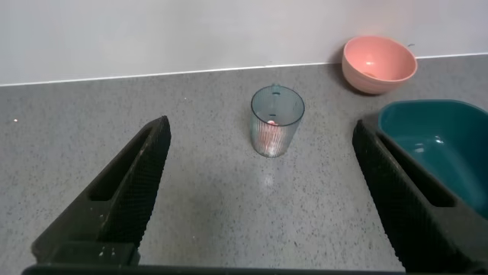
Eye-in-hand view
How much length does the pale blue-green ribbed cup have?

12.1 cm

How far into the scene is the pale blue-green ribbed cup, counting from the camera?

43.8 cm

